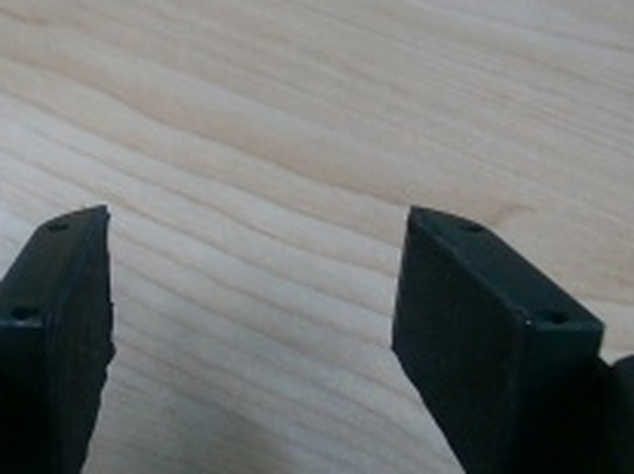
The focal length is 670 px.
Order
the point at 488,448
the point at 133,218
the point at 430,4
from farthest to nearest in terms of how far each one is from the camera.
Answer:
the point at 430,4 > the point at 133,218 > the point at 488,448

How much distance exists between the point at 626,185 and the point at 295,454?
129 mm

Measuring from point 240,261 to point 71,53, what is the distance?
73 mm

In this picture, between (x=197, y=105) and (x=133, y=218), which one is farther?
(x=197, y=105)

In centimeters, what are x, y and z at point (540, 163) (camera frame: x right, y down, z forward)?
(6.0, -2.0, 19.7)

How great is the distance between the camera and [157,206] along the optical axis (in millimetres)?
148

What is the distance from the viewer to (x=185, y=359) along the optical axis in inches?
5.13

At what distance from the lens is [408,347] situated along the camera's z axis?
101 millimetres

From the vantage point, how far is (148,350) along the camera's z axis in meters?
0.129

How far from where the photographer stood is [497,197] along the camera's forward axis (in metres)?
0.184

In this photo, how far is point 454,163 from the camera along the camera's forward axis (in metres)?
0.187

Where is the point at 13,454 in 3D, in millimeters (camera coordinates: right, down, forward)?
(-32, 23, 65)

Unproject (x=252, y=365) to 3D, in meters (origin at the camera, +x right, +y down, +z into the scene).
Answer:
(-0.013, 0.026, 0.135)

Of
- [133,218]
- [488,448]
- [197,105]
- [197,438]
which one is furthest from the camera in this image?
[197,105]

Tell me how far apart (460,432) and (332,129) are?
10.7cm

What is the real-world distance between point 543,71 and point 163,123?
0.411ft

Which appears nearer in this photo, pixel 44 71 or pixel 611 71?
pixel 44 71

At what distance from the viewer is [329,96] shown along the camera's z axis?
0.612ft

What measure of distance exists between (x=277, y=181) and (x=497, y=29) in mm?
108

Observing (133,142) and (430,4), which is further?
(430,4)

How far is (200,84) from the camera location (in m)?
0.174

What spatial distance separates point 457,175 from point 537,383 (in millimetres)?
113

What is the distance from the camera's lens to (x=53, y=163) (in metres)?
0.145
